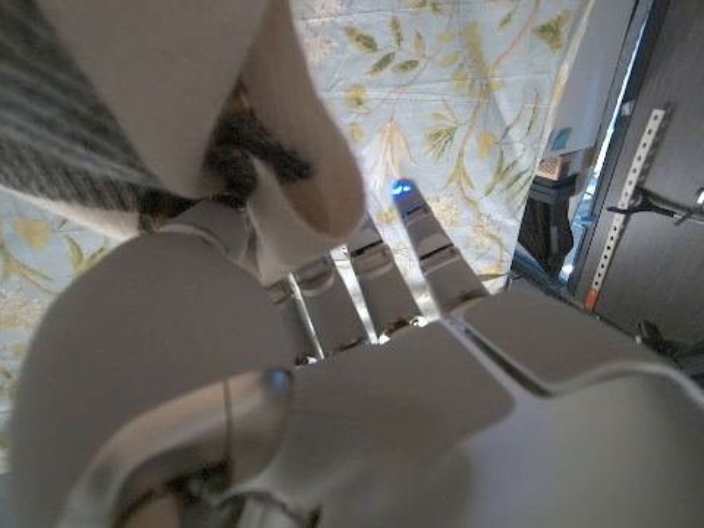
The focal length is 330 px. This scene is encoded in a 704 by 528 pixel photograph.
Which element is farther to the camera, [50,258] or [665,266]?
[665,266]

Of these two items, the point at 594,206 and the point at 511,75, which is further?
the point at 594,206

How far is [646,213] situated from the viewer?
1.435m

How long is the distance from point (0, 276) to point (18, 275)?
0.021 m

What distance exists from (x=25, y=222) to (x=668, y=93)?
6.080 feet

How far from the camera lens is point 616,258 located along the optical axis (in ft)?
5.231

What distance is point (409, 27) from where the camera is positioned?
0.459 meters

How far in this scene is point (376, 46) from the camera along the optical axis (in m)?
0.454

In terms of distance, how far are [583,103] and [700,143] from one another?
38.3 centimetres

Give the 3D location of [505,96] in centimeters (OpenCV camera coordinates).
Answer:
(23.9, -24.4, 55.2)

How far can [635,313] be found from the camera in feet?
5.155

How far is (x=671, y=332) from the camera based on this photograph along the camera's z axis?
57.27 inches

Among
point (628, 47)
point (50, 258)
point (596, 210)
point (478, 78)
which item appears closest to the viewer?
point (50, 258)

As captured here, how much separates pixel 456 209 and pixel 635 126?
1.269 m

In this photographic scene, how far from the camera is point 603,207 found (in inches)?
62.51

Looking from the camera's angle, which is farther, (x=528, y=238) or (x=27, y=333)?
(x=528, y=238)

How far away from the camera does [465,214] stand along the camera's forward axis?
24.55 inches

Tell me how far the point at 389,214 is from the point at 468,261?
210 millimetres

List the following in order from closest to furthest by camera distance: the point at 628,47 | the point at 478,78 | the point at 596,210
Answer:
the point at 478,78 < the point at 628,47 < the point at 596,210

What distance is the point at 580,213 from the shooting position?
169.9 cm

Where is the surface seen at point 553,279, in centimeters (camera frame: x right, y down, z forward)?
(108.7, 8.1, 191.1)

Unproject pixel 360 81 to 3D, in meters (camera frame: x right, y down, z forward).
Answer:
(0.008, -0.234, 0.465)

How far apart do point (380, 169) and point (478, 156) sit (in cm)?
17.8
